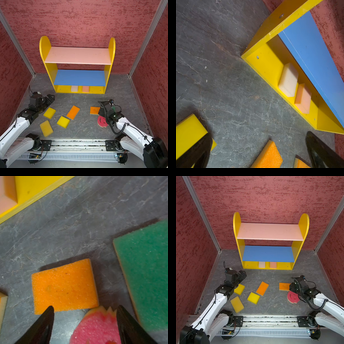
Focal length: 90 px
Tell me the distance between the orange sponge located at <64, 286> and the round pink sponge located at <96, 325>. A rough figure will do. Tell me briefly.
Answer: 69 mm
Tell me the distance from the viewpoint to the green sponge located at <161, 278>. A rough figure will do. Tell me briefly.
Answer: The depth is 112 mm.
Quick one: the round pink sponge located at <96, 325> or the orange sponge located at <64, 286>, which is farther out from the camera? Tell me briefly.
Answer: The orange sponge.
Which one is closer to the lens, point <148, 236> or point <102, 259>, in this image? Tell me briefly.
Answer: That would be point <148, 236>.
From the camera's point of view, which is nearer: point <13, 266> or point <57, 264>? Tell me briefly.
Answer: Point <57, 264>, it seems.
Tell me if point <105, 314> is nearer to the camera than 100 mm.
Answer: no
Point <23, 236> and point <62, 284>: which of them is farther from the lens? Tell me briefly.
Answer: Point <23, 236>, I'd say.
